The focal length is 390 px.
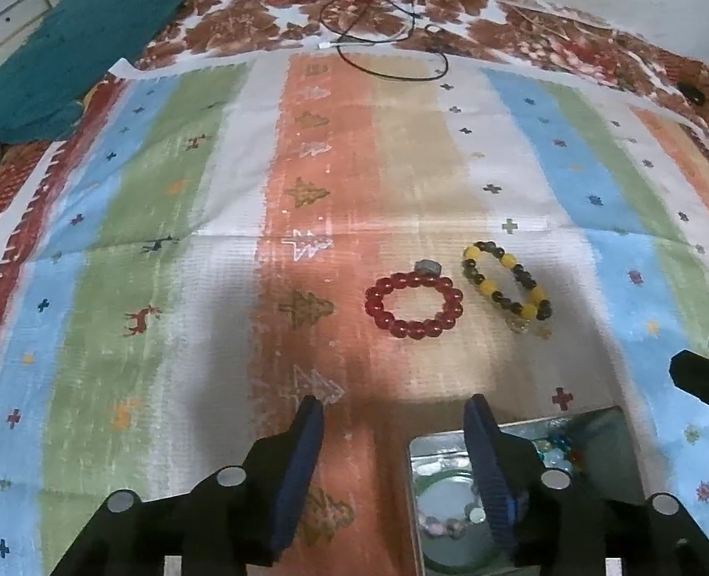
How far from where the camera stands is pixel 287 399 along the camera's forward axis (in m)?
0.247

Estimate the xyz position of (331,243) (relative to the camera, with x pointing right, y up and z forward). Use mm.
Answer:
(-20, 38, 330)

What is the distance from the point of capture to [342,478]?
0.719 feet

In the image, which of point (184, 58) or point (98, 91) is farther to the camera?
point (184, 58)

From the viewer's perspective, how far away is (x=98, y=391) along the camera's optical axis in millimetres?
244

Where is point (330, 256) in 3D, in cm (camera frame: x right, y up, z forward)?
(-2.0, 2.6, 32.1)

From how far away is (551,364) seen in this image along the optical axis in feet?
0.899

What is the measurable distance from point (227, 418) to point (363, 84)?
0.462 metres

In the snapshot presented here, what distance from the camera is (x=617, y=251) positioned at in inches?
13.42

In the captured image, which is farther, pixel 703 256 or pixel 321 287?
pixel 703 256

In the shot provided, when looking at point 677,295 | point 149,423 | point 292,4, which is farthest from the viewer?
point 292,4

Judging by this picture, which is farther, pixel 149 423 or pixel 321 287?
pixel 321 287

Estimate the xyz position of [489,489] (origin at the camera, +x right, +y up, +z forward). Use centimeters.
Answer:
(3.1, -4.8, 7.9)

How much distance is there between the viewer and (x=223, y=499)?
6.9cm

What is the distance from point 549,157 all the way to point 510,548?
48.3cm

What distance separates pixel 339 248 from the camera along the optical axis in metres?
0.326

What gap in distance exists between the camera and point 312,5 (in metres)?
0.656

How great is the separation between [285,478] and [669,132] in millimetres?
889

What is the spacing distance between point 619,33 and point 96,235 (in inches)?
49.05

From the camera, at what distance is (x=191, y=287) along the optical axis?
298mm

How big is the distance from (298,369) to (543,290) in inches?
8.54

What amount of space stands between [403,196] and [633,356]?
266 millimetres

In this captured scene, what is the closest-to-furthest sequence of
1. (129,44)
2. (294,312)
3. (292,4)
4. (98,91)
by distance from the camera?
(294,312)
(98,91)
(129,44)
(292,4)
